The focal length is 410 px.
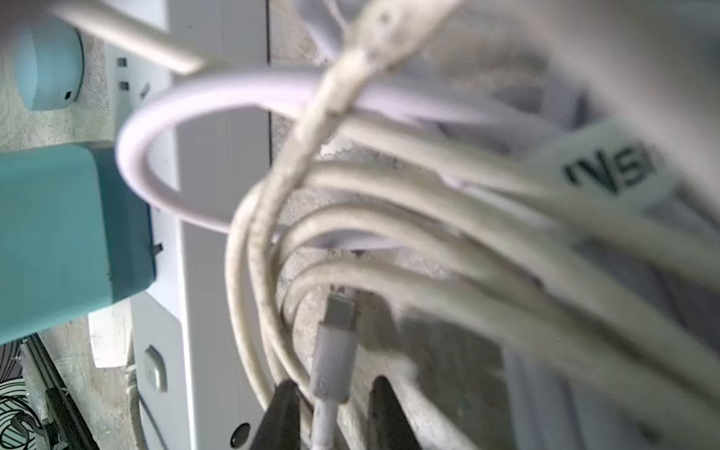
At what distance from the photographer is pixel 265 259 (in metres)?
0.091

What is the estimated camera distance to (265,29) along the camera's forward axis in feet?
0.353

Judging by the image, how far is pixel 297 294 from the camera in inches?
3.89

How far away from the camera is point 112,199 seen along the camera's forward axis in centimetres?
10.4

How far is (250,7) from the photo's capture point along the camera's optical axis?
0.103 metres

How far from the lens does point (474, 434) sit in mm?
99

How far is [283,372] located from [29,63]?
22.0 centimetres

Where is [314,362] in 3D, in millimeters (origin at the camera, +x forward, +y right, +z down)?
(96, -11, 28)

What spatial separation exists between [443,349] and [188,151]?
0.076 m

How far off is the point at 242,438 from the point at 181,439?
19mm

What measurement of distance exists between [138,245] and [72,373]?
36.5cm

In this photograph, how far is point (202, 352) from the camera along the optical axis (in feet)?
0.396

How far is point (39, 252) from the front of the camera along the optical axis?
0.094 metres

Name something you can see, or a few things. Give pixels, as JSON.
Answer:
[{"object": "white cable", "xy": [327, 342]}]

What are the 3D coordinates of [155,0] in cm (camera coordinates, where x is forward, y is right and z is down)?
(9.0, -5.0, -5.1)

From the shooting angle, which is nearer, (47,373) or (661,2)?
(661,2)
